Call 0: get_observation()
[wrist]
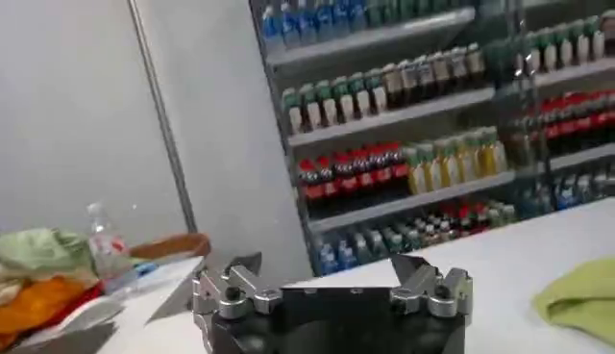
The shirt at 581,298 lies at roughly 0.33 metres from the camera.
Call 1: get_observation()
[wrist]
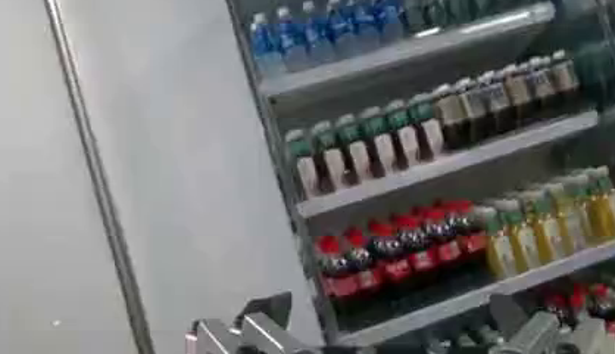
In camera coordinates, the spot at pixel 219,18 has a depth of 1.90 metres.
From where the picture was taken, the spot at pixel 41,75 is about 1.90 metres away.
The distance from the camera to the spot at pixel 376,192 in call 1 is 1.26 metres.
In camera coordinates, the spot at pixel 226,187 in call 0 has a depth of 1.83 metres.
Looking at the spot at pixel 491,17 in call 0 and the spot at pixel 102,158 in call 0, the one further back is the spot at pixel 102,158 in call 0.
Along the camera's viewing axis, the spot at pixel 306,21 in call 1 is 1.35 metres out.
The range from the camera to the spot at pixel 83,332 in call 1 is 1.80 metres.
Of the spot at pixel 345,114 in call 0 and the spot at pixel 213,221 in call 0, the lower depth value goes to the spot at pixel 345,114 in call 0.
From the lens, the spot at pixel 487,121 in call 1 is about 1.33 metres away.
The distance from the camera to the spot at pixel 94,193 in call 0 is 1.82 metres.
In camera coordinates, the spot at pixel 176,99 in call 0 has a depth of 1.79 metres.
